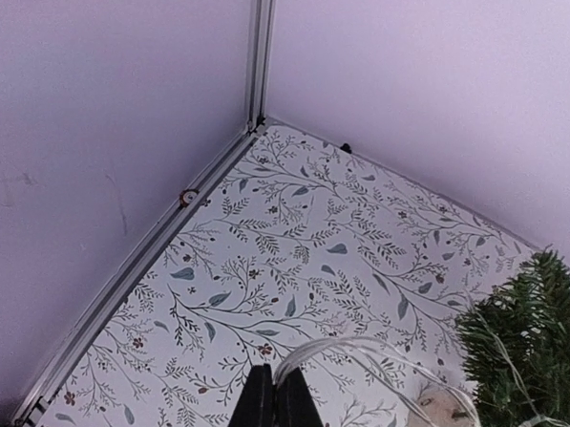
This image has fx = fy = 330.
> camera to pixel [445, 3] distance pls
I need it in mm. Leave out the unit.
355
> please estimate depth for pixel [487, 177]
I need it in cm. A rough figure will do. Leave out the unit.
52
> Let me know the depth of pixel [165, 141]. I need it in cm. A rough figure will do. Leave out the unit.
45
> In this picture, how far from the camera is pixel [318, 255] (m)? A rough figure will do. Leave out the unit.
0.47
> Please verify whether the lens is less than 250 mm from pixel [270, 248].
no
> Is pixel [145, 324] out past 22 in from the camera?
no
